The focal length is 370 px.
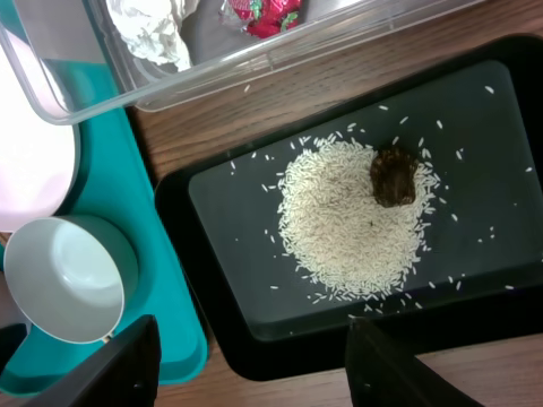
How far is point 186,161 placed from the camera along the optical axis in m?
0.306

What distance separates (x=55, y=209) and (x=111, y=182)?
0.055 m

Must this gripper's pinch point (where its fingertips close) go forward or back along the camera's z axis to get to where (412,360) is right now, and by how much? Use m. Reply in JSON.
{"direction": "back", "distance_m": 0.023}

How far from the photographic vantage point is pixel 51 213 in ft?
1.052

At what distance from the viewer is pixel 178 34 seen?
0.805 feet

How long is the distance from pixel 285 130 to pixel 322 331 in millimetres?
175

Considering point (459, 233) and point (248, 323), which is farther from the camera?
point (248, 323)

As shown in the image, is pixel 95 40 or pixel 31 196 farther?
pixel 31 196

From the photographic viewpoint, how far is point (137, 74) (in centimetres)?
28.5

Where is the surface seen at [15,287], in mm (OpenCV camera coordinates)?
(-231, 76, 317)

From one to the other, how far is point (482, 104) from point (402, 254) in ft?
0.390

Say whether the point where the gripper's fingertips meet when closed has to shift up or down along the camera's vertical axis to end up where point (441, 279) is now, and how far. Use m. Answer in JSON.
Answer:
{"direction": "down", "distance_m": 0.024}

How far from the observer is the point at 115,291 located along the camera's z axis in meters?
0.344

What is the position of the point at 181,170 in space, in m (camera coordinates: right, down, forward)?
(-0.068, -0.025, 0.276)

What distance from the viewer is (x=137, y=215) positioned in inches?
12.89

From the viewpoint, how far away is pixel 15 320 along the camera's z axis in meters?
0.343

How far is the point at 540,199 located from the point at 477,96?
0.276 feet

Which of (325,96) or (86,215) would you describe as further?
(86,215)

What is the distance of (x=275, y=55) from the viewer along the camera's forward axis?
0.863 ft

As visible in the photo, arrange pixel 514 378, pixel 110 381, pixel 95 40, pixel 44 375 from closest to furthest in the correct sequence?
pixel 110 381 < pixel 95 40 < pixel 514 378 < pixel 44 375

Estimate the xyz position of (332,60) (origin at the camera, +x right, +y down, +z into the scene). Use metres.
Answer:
(0.043, -0.102, 0.263)

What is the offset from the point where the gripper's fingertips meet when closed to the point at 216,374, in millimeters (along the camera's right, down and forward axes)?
(-49, 136, 267)

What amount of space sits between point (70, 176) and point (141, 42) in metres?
0.143

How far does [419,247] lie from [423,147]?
0.076 meters

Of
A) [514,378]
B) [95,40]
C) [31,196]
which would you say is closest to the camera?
[95,40]

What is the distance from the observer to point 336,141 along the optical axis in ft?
0.904

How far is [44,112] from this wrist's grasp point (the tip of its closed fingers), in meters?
0.184
